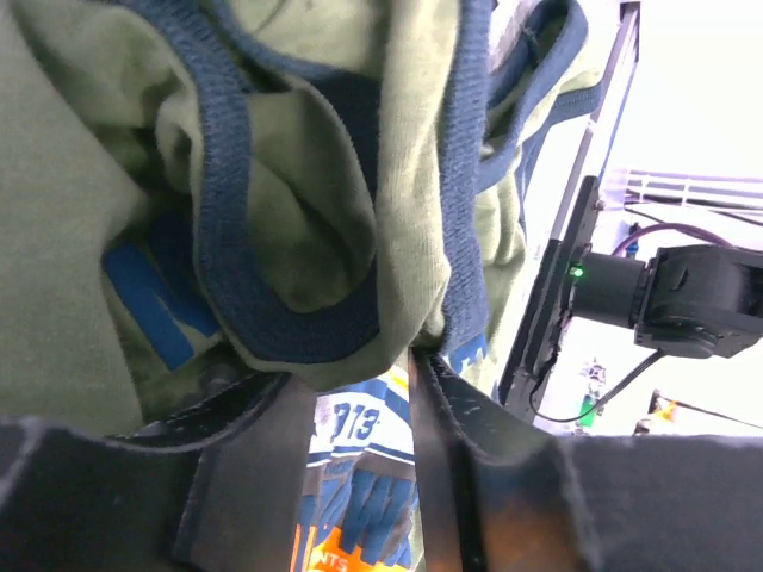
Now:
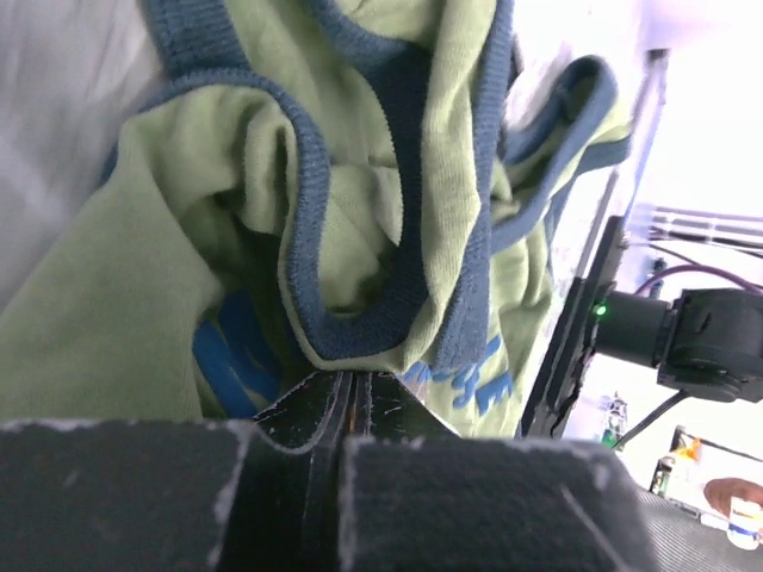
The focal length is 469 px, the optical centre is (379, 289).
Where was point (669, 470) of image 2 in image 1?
[647, 431]
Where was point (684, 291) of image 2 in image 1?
[661, 249]
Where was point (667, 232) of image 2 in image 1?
[641, 196]
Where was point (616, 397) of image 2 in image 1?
[595, 362]
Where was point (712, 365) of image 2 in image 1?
[689, 321]
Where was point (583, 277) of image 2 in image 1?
[559, 239]
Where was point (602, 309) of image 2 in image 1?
[579, 271]
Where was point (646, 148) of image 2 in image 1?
[621, 106]
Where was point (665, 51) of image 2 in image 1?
[638, 5]
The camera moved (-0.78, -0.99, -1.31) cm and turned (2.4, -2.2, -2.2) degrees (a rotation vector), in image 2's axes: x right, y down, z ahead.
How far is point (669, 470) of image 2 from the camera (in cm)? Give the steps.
Same point in image 1: (647, 431)
Lens distortion: small
With the camera's turn undone = (647, 431) rotated by (-2.4, 2.2, 2.2) degrees = (669, 467)
Parallax in y = 467 - 470 = -3 px, too small to triangulate
Depth by eye ≈ 101.8 cm
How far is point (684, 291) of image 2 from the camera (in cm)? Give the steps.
Same point in image 1: (661, 249)
Lens distortion: small
With the camera's turn undone = (661, 249) rotated by (-2.4, 2.2, 2.2) degrees = (686, 279)
Parallax in y = 279 - 291 = -12 px
Pixels from centre = 279 - 289 = -10 px
Depth = (focal length * move down - pixels from centre * move ahead) / parallax = (469 * (-0.99) - (-10) * (-1.31)) / (-12) = (-464.31 - 13.1) / (-12) = -477.41 / (-12) = 39.8 cm
